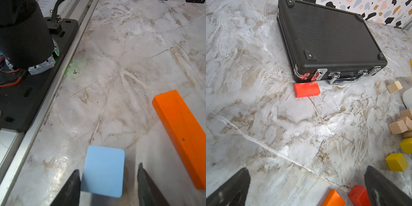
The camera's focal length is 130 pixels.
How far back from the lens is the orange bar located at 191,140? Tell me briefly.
Maybe 0.117 m.
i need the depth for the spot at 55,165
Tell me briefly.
Its depth is about 0.128 m.
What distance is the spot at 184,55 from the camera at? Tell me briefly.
Close to 0.194 m.
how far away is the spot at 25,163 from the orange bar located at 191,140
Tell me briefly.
Best guess: 0.160 m.
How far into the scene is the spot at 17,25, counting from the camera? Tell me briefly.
0.132 m from the camera.
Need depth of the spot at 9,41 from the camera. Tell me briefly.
The depth is 0.140 m.
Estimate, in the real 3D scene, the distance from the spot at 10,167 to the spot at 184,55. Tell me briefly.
Just about 0.258 m.
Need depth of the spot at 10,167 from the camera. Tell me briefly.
Looks like 0.130 m.
